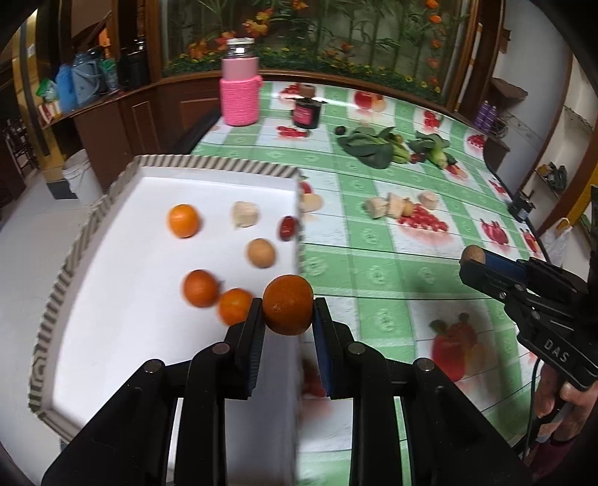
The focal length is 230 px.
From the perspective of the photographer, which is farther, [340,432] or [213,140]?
[213,140]

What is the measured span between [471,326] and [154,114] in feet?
5.157

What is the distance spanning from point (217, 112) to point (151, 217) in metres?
0.354

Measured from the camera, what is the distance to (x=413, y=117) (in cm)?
49.2

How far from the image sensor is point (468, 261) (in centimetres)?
12.3

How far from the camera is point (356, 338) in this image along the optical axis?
0.182 meters

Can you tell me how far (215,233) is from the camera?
0.233m

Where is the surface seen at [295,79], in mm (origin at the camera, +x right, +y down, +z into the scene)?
(41, -848, 958)

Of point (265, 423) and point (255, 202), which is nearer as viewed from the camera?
point (265, 423)

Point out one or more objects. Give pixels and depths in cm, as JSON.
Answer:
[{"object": "orange", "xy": [287, 303], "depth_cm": 10.4}, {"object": "tray", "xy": [209, 164], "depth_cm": 26.3}]

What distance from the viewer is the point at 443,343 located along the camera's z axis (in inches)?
6.96

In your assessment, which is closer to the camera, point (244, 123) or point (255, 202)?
point (255, 202)

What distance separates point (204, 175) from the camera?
272 millimetres

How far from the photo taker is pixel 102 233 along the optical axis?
0.198m

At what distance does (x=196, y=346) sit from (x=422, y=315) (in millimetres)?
214

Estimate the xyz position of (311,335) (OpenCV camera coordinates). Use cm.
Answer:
(2.0, 7.5, 18.2)

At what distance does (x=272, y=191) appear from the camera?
28.4cm

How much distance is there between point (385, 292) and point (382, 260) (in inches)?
1.55
